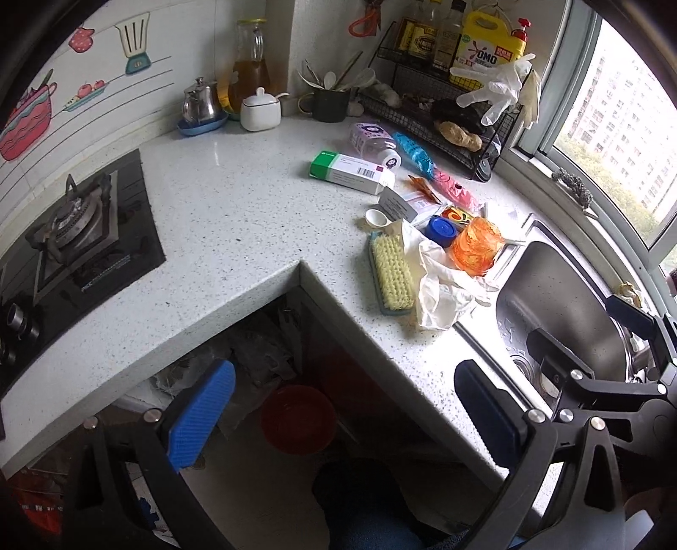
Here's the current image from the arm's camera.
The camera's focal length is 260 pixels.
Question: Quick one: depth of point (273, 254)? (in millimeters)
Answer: Approx. 289 mm

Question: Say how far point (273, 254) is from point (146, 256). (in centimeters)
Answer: Approx. 16.9 cm

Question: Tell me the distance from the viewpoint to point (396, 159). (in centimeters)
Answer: Approx. 39.1 cm

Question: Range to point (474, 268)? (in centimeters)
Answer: Approx. 29.5 cm

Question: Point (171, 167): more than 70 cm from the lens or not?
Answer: Nope

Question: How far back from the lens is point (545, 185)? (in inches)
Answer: Approx. 17.4 in

